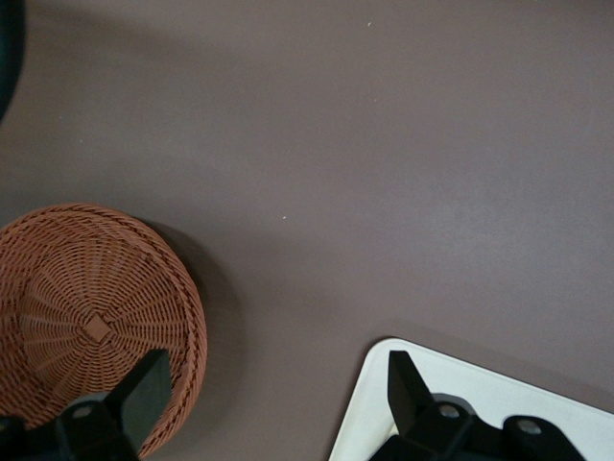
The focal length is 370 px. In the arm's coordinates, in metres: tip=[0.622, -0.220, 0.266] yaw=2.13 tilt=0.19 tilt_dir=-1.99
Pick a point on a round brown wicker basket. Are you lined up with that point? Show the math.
Round brown wicker basket: at (97, 293)
Where the gripper would land: (322, 278)
Offset right in the picture ≈ -0.268 m
Offset up in the picture ≈ -0.017 m
Picture right, in the arm's axes = (cos(yaw), sin(yaw)) = (cos(2.13), sin(2.13)) = (-0.531, 0.848)
Picture up, in the arm's axes = (-sin(yaw), cos(yaw)) = (-0.848, -0.531)
Move = offset right · picture right + offset up · picture up = -0.268 · (-0.531, 0.848) + (-0.017) · (-0.848, -0.531) = (0.157, -0.218) m
Target = tip + move = (0.622, -0.220) + (0.157, -0.218) = (0.779, -0.438) m
Distance to move = √(0.157² + (-0.218)²) = 0.269 m
Lined up (within 0.02 m)? 0.269 ≥ 0.02, so no
